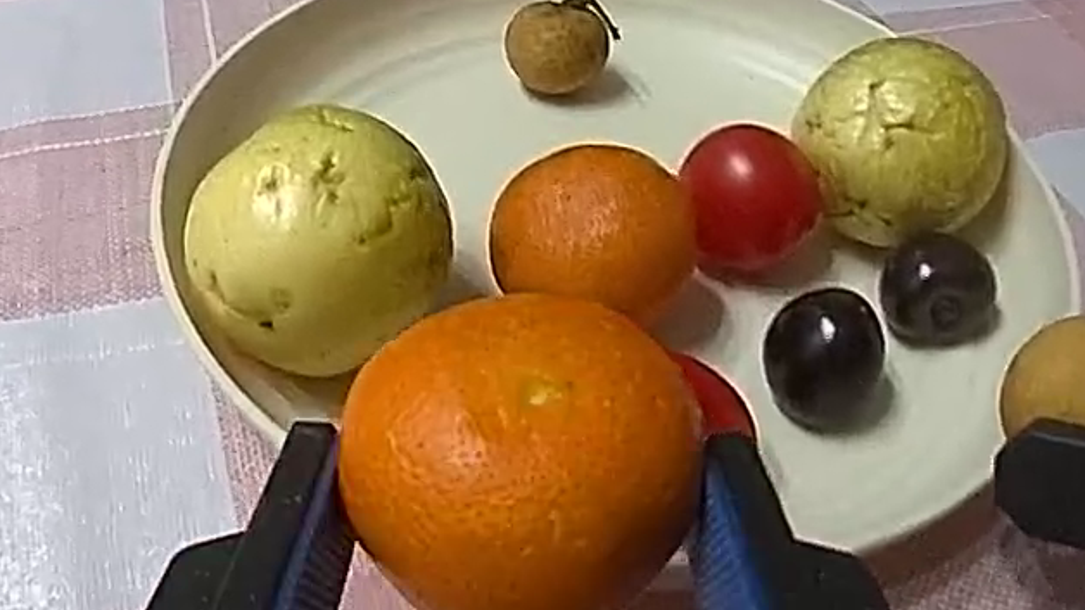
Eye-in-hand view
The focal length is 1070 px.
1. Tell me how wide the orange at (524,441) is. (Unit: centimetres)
about 3.9 cm
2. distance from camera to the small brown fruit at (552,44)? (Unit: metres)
about 0.262 m
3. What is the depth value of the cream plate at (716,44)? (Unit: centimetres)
about 28.7 cm
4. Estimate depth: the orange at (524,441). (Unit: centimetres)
about 10.2 cm
